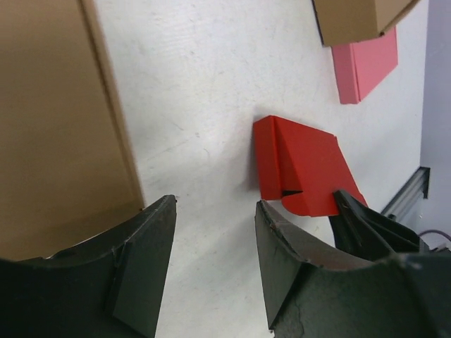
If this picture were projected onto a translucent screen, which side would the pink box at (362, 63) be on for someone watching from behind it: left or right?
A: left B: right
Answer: A
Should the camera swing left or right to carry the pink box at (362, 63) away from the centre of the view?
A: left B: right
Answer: A
